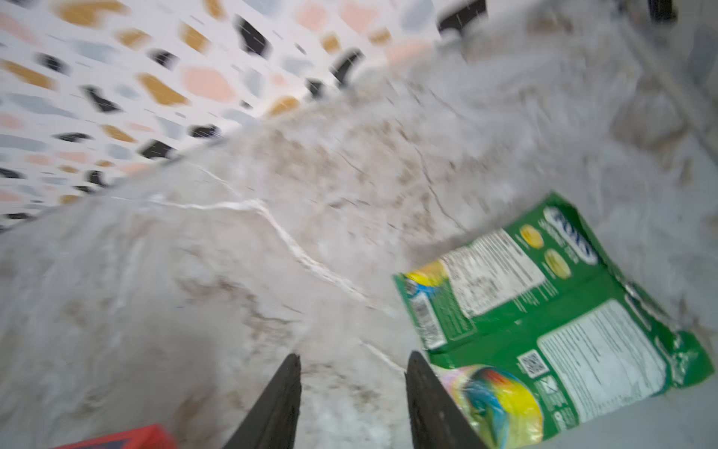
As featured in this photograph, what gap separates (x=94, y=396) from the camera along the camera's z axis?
31.9 cm

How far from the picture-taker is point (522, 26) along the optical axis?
0.903ft

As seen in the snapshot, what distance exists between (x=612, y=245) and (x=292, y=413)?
24.8cm

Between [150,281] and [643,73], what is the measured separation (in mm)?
585

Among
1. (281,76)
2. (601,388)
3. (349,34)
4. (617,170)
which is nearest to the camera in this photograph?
(601,388)

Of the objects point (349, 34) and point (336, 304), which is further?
point (349, 34)

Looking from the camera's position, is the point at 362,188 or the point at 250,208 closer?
the point at 362,188

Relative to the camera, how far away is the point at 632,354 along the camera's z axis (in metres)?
0.148

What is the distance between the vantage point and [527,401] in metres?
0.156

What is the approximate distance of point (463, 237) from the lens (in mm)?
230

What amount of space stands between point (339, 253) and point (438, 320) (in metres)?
0.118

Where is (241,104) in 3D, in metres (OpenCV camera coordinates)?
(-0.166, -0.164, 0.372)

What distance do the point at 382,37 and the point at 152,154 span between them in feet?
1.374

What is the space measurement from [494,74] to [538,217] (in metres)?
0.164

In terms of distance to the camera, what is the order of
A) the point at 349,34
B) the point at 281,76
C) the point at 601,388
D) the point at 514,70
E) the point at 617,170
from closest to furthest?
the point at 601,388 → the point at 617,170 → the point at 514,70 → the point at 349,34 → the point at 281,76

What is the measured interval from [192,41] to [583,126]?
16.34 inches

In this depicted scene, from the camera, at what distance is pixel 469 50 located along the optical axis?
11.37 inches

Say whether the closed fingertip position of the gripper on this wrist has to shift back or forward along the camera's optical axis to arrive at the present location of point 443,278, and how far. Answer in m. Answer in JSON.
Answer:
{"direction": "forward", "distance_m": 0.102}

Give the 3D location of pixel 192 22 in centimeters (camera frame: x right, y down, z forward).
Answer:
(-17.7, -20.5, 27.4)

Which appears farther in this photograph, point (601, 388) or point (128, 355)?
point (128, 355)

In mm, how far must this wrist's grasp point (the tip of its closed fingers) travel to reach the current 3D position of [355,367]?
150

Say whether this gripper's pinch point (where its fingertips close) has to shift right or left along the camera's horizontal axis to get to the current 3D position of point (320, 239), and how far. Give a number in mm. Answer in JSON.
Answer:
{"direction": "left", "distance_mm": 38}

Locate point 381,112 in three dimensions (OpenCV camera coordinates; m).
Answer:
(0.034, -0.126, 0.305)

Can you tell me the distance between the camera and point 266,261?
11.55 inches

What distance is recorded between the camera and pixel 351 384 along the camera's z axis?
0.736ft

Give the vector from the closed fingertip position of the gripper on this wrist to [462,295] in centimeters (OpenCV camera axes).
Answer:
(8.1, -0.1, 9.2)

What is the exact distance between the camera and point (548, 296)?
167 mm
